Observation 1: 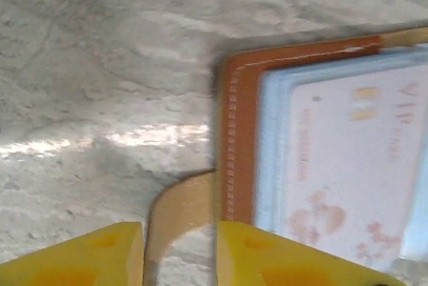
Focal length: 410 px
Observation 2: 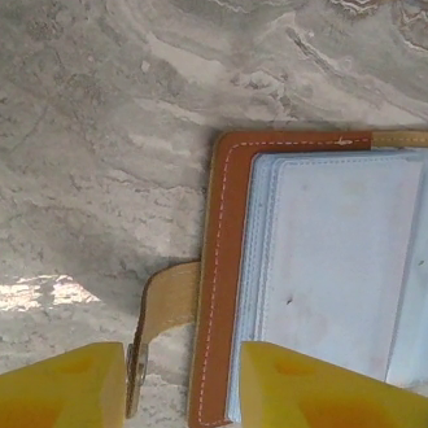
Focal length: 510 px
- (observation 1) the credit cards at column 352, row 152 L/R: Right.
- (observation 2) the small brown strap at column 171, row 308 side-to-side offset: Left 0.3 cm.
